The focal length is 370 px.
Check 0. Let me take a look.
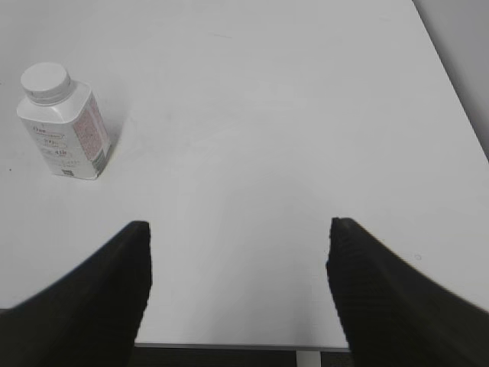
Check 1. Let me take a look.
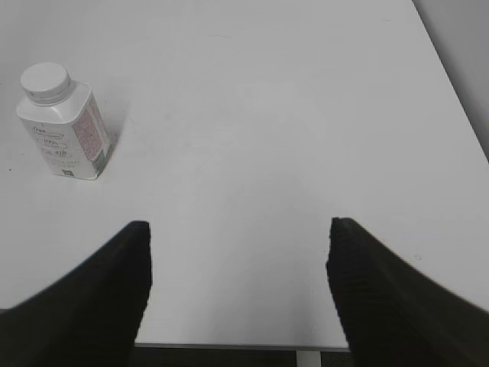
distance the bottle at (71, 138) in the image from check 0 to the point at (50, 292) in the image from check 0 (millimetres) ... 316
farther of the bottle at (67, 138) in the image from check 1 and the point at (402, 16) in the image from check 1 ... point at (402, 16) in the image from check 1
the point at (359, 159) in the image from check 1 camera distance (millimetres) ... 449
